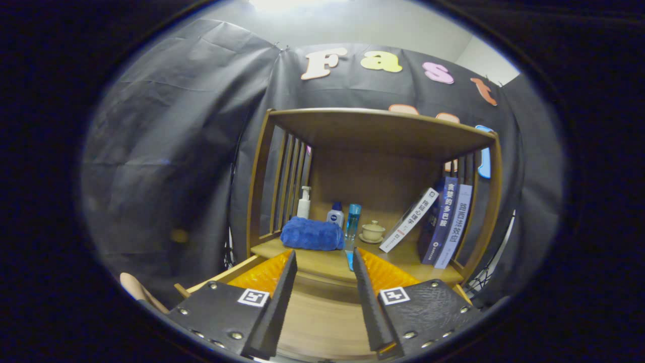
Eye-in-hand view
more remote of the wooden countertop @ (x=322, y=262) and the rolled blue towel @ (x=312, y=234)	the rolled blue towel
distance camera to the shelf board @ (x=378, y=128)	359 mm
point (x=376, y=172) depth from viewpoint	601 mm
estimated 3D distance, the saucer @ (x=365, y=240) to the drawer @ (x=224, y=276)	430 mm
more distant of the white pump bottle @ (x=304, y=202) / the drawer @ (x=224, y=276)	the white pump bottle
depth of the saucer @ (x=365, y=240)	510 mm
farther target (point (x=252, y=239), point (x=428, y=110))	point (x=428, y=110)
